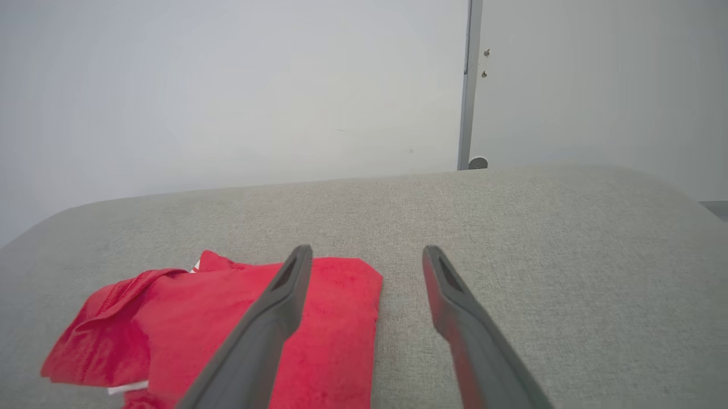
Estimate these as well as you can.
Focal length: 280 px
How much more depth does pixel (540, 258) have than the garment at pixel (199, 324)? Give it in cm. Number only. 6.9
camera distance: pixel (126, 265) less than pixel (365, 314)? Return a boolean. false
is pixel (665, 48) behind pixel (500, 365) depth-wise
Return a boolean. true
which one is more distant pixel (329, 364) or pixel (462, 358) pixel (329, 364)
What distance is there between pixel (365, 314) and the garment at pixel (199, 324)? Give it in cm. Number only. 11.3
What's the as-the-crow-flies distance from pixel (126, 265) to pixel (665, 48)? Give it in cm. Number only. 91.4
